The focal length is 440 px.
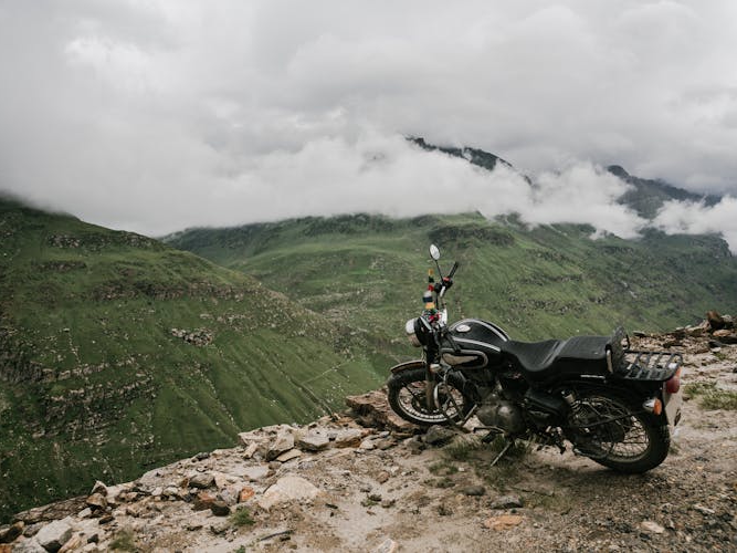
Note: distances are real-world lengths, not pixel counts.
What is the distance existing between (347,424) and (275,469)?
8.29 ft

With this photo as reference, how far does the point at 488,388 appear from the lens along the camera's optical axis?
7.65 meters

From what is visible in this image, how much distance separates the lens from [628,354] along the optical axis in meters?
7.07

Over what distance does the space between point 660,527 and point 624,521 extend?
1.26 feet

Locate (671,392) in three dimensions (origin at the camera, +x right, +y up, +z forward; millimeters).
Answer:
(4115, -1577, 5922)

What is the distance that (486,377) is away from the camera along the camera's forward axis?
7562 mm

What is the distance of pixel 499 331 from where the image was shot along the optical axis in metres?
7.80

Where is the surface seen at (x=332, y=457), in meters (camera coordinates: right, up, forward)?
(-0.75, -3.77, 9.18)

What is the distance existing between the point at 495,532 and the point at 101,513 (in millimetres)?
7650

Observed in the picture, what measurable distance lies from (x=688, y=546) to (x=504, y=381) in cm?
309

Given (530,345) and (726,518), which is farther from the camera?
(530,345)

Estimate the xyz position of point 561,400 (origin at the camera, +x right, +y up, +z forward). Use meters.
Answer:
(2.95, -1.90, 6.66)

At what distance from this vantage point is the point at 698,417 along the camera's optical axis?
8496 millimetres

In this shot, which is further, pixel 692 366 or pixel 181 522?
pixel 692 366

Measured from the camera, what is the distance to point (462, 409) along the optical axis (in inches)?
329

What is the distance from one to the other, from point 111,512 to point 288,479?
3.93 metres

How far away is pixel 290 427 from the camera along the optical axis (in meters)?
12.6

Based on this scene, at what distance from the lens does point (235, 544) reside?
627cm

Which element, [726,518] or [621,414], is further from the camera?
[621,414]

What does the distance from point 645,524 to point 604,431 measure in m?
1.40

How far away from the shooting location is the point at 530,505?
20.7ft

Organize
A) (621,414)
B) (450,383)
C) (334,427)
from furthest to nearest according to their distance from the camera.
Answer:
1. (334,427)
2. (450,383)
3. (621,414)

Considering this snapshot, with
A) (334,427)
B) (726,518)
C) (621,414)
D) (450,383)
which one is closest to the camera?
(726,518)
